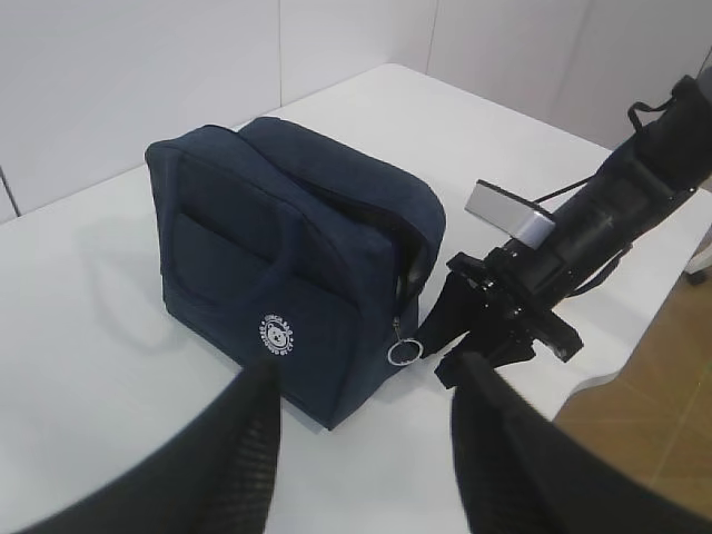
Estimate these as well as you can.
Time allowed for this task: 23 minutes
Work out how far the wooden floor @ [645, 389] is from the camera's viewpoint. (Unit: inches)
57.1 inches
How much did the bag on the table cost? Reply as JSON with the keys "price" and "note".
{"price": null, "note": "I can't tell the bag's price from the photo."}
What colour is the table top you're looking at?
White
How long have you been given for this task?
23 minutes
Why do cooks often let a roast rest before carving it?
Resting helps the meat hold on to its juices when it's cut.
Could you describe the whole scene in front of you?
A dark fabric bag with a round printed logo is on a smooth table. A black mechanical arm or gripper reaches in from the right, close to the bag, and my own blurry gripper fingers show at the bottom. Part of a floor is visible beyond the table's edge.
